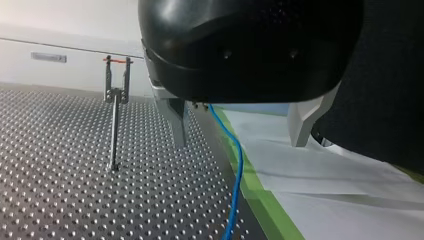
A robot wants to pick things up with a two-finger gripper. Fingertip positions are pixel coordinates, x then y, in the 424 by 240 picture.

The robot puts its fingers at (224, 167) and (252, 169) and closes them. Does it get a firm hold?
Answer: Yes

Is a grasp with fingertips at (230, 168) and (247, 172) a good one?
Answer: Yes

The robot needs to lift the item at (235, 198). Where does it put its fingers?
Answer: [[230, 176], [247, 179]]

